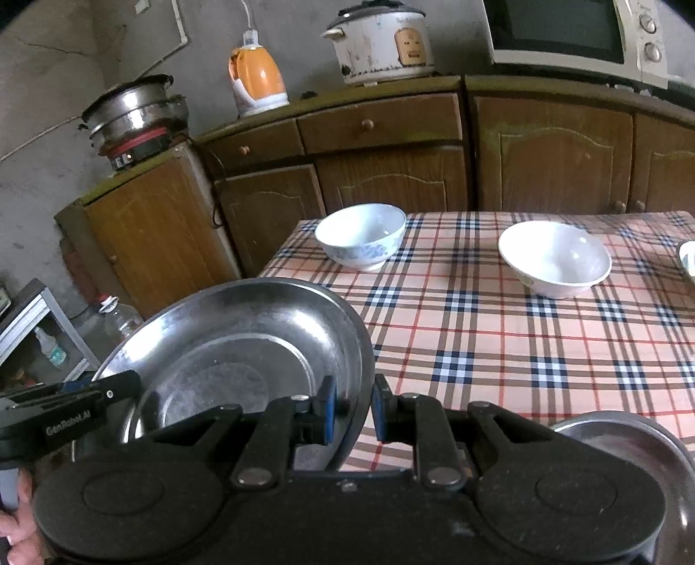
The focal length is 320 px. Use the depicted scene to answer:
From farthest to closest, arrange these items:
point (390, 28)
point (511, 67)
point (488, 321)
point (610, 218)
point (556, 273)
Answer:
point (390, 28) > point (511, 67) > point (610, 218) > point (556, 273) > point (488, 321)

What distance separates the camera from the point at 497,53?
1.600 ft

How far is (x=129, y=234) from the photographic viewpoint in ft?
2.808

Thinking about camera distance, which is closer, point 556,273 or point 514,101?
point 556,273

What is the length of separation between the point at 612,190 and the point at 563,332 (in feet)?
1.588

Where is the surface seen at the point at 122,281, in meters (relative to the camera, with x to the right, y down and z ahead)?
(-0.782, -0.080, 0.918)

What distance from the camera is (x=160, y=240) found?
0.915m

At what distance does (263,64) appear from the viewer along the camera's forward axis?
0.742m

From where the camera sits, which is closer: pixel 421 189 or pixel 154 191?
pixel 421 189

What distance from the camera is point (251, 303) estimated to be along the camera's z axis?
226mm

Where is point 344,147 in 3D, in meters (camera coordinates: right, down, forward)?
(-0.010, -0.359, 0.681)

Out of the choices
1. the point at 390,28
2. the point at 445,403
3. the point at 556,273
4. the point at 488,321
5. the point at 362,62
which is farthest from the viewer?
the point at 362,62

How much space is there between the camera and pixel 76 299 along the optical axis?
1348mm

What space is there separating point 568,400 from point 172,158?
3.510 ft

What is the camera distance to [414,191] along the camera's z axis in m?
0.720

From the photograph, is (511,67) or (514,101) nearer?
(514,101)

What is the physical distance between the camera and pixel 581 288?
289 millimetres

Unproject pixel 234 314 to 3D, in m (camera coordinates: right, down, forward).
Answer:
(-0.083, 0.007, 0.227)

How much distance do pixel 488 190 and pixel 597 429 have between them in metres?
0.584

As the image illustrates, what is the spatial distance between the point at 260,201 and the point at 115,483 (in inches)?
36.42

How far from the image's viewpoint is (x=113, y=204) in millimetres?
786

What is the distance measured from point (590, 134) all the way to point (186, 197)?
109.2cm

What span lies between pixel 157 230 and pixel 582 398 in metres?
1.109
